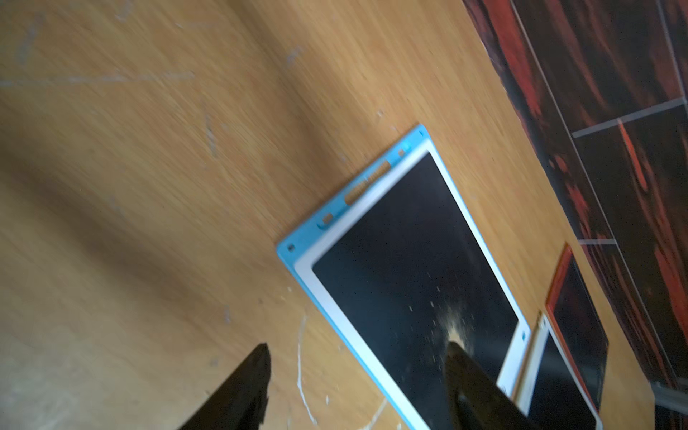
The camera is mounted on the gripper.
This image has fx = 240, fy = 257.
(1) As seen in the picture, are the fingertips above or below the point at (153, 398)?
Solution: The fingertips appear above the point at (153, 398) in the picture.
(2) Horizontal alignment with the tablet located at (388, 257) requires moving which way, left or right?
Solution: Measured against the claw, the tablet located at (388, 257) lies right.
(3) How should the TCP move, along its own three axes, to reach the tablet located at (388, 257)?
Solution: Using the gripper's own axes, the move from the fingertips to the tablet located at (388, 257) is 3.1 cm right, 3.5 cm down and 11.0 cm forward.
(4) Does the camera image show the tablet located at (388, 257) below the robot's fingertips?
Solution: No.
